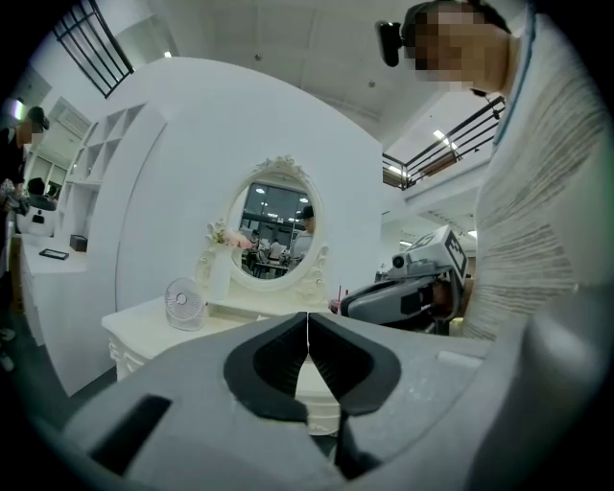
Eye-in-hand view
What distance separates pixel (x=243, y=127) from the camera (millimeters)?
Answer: 705 mm
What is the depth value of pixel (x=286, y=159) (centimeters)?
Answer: 70.6 cm
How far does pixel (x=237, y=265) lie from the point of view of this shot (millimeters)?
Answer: 680 mm
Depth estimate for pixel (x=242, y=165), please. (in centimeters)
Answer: 68.9 cm
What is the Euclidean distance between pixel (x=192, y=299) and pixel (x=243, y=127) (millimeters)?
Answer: 954 mm
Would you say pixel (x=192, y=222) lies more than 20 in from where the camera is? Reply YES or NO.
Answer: YES
